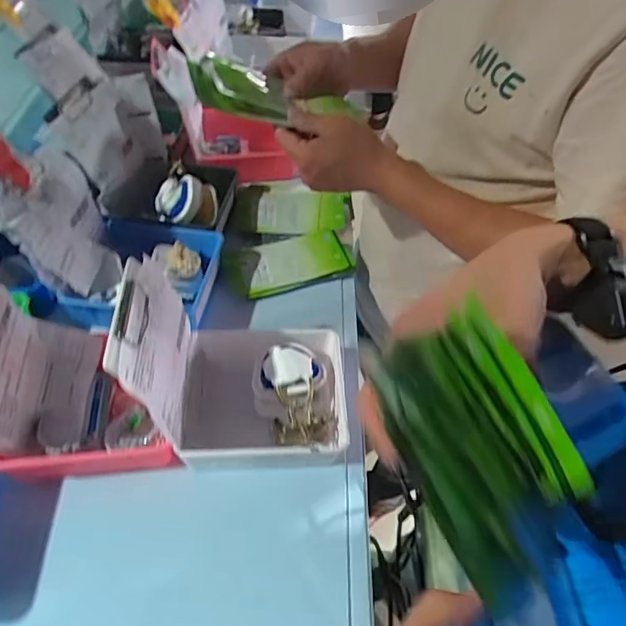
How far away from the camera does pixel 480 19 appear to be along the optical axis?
0.42 meters

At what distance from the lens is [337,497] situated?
516 mm

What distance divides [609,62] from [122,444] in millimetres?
537

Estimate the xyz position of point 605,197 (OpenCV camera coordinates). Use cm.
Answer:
(22.1, -8.7, 37.3)

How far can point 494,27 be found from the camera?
0.42 metres

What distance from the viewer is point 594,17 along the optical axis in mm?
346

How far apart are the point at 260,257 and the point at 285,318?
0.11 m

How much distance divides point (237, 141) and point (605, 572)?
2.690ft

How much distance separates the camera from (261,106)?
495mm

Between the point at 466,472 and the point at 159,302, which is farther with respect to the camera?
the point at 159,302

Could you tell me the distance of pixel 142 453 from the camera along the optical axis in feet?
1.57

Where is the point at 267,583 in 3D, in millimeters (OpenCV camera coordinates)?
(-44, 258, 471)

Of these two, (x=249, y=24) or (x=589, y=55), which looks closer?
(x=589, y=55)

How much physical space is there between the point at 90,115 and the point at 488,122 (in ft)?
1.59

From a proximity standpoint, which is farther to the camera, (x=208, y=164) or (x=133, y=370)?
(x=208, y=164)

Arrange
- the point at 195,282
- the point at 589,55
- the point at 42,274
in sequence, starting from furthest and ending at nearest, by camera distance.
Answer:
the point at 195,282 > the point at 42,274 > the point at 589,55

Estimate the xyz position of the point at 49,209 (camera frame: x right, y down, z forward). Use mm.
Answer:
(-293, -115, 550)

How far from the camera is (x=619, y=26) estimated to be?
33.8cm

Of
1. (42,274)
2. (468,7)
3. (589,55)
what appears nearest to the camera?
(589,55)

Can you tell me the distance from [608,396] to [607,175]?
0.18 m

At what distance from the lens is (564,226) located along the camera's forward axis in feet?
1.04

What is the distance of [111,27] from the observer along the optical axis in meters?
0.98

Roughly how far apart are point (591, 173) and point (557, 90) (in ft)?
0.23
